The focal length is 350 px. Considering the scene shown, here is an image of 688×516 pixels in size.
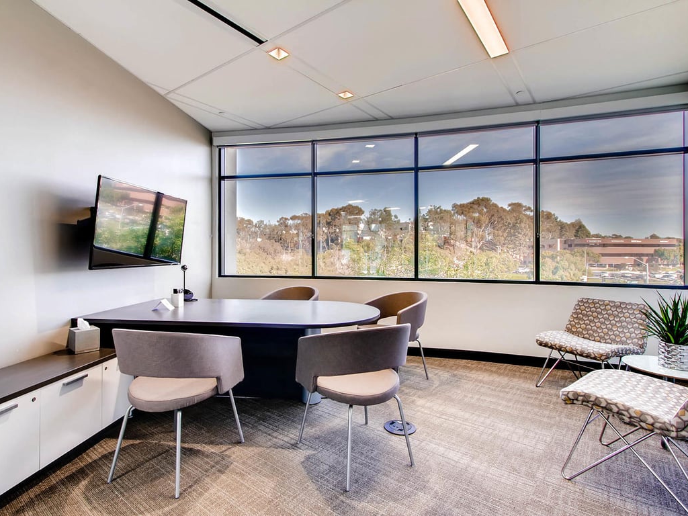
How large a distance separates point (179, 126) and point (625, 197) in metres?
5.32

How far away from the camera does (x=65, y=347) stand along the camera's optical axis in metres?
2.73

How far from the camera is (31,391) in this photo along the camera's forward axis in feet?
6.54

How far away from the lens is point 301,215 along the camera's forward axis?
16.8ft

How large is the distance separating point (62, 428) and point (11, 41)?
261 centimetres

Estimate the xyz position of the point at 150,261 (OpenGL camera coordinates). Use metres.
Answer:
(-1.95, -0.04, -3.48)

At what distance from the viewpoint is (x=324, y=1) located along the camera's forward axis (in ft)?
7.94

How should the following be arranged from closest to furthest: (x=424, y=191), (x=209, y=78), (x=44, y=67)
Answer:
(x=44, y=67), (x=209, y=78), (x=424, y=191)

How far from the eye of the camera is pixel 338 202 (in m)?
5.00

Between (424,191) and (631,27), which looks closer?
(631,27)

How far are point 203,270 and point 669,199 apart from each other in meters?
5.72

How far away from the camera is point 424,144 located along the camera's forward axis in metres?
4.66

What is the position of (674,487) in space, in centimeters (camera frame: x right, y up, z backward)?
(195, -135, -206)

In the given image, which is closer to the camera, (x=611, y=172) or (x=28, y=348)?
(x=28, y=348)

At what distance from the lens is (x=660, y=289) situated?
3748 mm

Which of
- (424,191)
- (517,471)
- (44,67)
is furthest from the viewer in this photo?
(424,191)

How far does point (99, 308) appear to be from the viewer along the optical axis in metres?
3.12

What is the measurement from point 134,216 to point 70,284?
762 mm

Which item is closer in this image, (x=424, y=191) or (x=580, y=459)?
(x=580, y=459)

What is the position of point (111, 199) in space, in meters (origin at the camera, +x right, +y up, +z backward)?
(-1.93, 0.48, -2.86)

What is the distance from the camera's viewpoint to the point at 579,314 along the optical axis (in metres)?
3.75

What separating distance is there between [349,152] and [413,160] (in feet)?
3.02

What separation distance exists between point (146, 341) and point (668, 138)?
5.31 m
